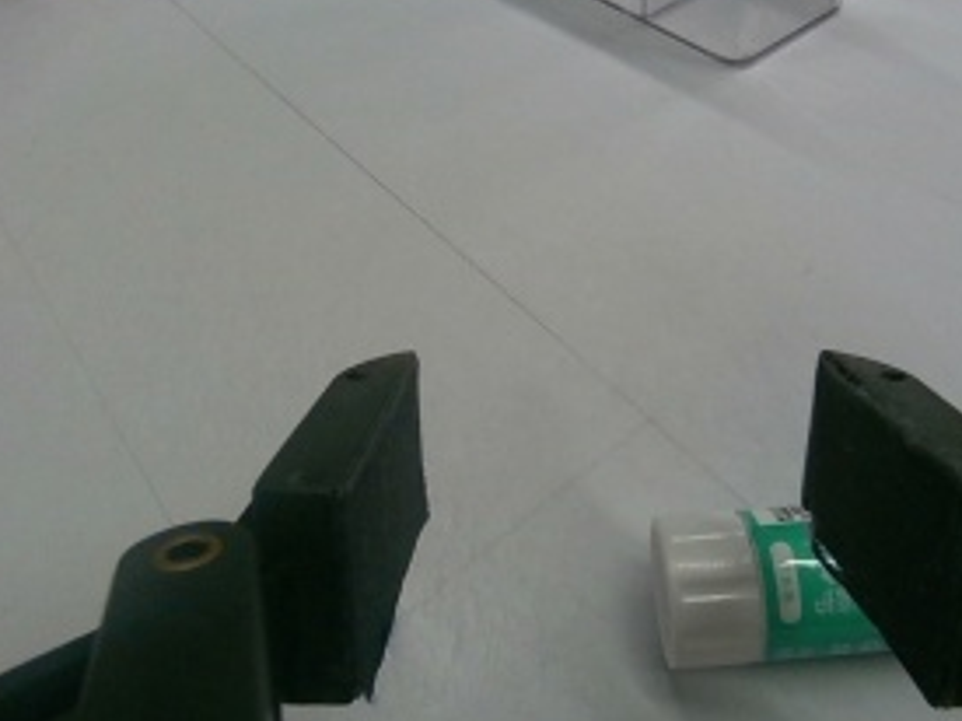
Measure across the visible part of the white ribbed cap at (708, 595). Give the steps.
Physical span ≈ 2.3 cm
Edges: (703, 517), (713, 664)
Span in the image = √((713 − 703)² + (664 − 517)²) = 147 px
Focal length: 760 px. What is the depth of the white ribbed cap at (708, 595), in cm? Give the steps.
Depth = focal length × physical span ÷ span in the image = 760 × 2.3 ÷ 147 = 11.9 cm
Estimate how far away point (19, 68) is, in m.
0.28
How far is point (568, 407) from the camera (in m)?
0.17
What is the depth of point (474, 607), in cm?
14.6
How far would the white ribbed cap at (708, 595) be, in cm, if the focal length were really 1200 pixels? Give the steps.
Depth = focal length × physical span ÷ span in the image = 1200 × 2.3 ÷ 147 = 18.8 cm
